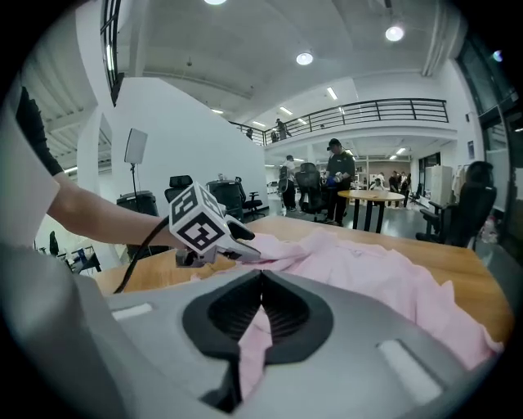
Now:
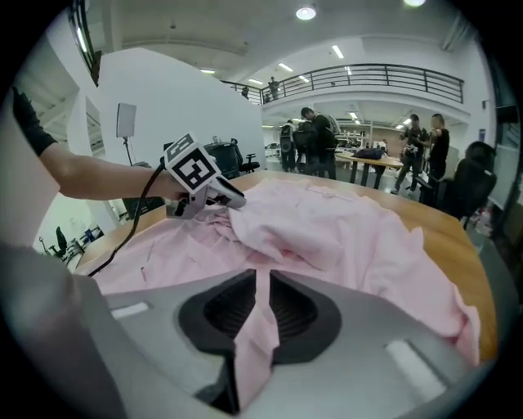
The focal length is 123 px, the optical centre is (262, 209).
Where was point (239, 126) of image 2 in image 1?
[243, 165]
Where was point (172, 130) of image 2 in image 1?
[179, 165]
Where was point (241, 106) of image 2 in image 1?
[245, 147]
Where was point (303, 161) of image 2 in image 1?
[306, 201]
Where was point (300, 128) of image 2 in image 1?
[302, 168]
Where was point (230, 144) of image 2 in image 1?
[234, 182]
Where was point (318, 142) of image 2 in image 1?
[319, 182]
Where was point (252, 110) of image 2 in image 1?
[256, 151]
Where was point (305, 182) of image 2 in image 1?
[328, 237]
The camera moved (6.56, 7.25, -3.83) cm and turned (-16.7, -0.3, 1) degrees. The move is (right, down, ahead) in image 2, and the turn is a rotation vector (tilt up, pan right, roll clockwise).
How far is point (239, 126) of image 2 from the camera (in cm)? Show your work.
In image 1: (243, 165)
Lens distortion: too large to triangulate
Depth by eye ≈ 290.9 cm
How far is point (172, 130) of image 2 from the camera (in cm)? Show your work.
In image 1: (179, 165)
Lens distortion: too large to triangulate
Depth by eye ≈ 180.3 cm
